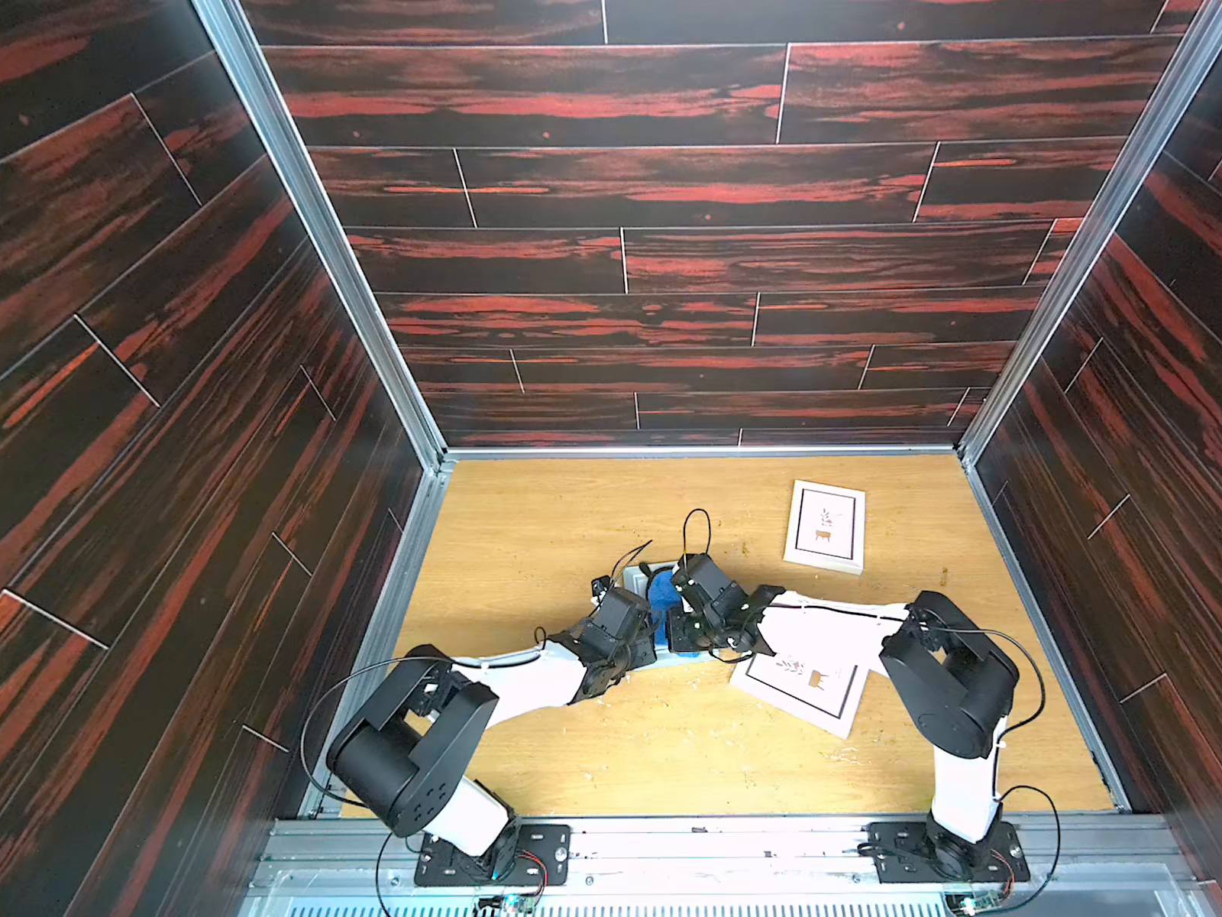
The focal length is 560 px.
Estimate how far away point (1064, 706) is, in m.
0.891
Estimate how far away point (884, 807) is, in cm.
79.5
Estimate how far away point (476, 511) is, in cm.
114.1
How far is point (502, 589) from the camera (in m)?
1.025
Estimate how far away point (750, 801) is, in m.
0.804
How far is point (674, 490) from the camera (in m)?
1.177
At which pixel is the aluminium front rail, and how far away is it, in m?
(621, 864), 0.750 m
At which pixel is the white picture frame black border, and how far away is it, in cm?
(824, 529), 109.1 cm
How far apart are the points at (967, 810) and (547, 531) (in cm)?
81.3
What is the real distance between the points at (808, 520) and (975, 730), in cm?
63.0
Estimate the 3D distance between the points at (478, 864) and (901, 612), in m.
0.539
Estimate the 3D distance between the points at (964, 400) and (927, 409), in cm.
7.3
